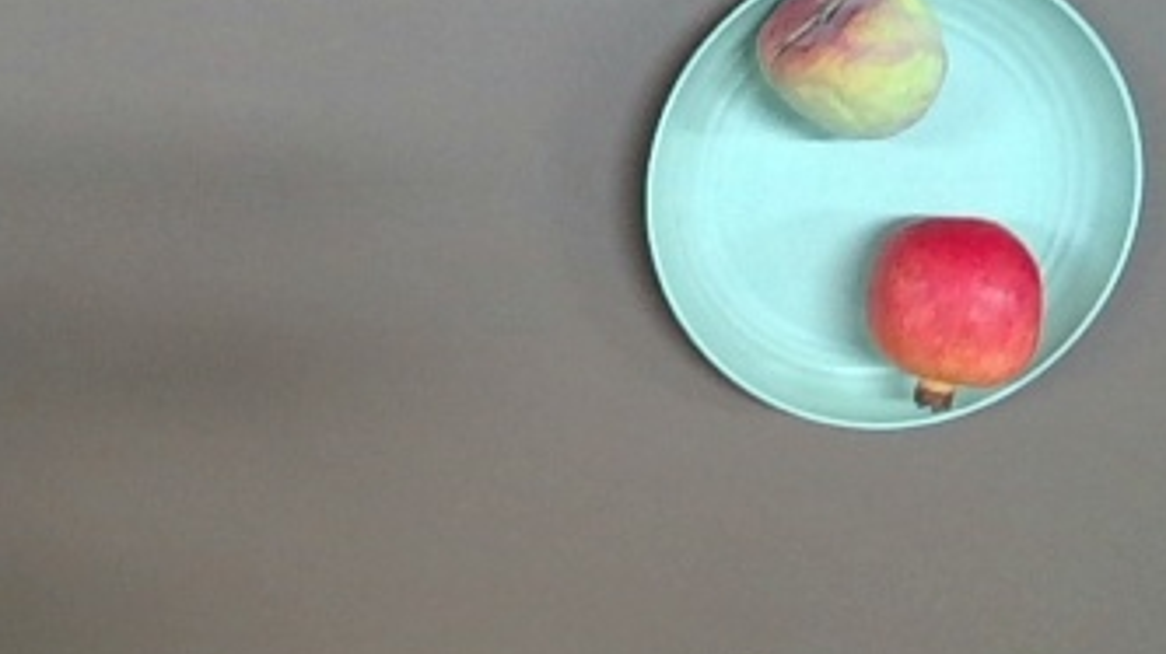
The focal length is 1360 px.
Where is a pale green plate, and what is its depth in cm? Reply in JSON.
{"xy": [775, 215], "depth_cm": 63.9}
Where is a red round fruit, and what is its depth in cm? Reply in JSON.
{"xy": [954, 306], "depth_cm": 57.3}
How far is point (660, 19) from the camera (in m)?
0.630
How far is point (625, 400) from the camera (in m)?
0.664
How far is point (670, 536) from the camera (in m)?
0.675
